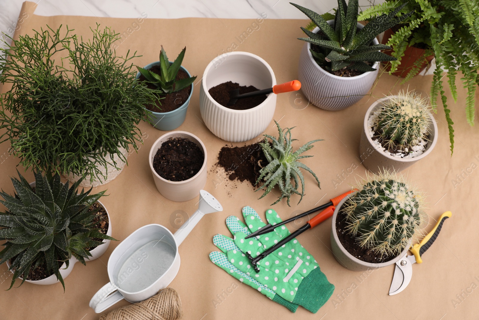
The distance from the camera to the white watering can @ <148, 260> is 76cm.
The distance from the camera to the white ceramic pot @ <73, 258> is 76cm.
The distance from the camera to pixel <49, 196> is 70cm.
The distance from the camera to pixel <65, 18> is 97cm.
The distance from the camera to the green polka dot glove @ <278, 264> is 80cm.
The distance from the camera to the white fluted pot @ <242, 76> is 89cm.
